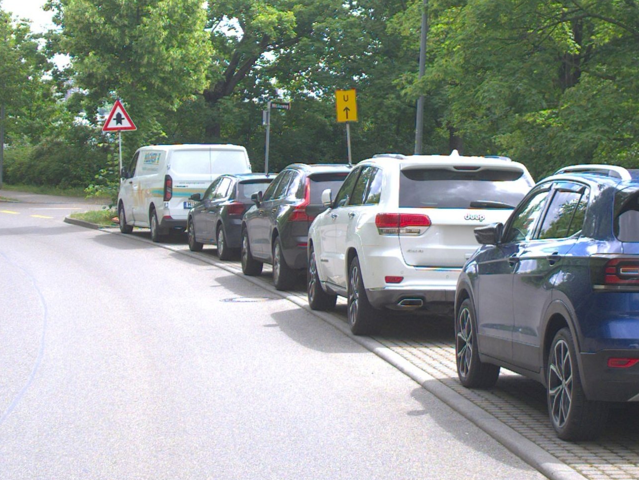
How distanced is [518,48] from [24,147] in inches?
1758

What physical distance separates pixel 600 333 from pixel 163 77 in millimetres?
32472

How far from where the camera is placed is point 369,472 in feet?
30.4

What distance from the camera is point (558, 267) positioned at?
10092mm

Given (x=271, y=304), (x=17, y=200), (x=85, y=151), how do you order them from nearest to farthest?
1. (x=271, y=304)
2. (x=17, y=200)
3. (x=85, y=151)

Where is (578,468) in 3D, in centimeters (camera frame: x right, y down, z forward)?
(137, 120, 907)

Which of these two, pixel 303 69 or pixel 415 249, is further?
pixel 303 69

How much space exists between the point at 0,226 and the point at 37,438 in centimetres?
3271

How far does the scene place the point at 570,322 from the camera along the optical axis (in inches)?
390

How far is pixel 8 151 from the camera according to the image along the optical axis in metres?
65.7

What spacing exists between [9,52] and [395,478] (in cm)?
5071

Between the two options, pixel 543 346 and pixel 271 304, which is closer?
pixel 543 346

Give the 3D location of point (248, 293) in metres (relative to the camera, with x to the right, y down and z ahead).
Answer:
(-0.95, 0.71, 22.86)

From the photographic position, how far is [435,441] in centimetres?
1034

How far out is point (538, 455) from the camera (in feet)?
31.2

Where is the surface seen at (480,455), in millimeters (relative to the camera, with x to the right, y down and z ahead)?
(923, 1220, 9828)

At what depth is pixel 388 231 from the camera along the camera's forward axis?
51.8 ft

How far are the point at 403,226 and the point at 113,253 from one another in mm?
17504

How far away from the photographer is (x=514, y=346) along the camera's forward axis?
37.1 ft

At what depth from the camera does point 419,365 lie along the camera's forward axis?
1421 cm

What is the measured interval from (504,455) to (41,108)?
62979 mm

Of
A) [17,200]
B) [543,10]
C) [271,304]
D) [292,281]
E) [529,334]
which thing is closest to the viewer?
[529,334]

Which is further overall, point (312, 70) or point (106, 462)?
point (312, 70)
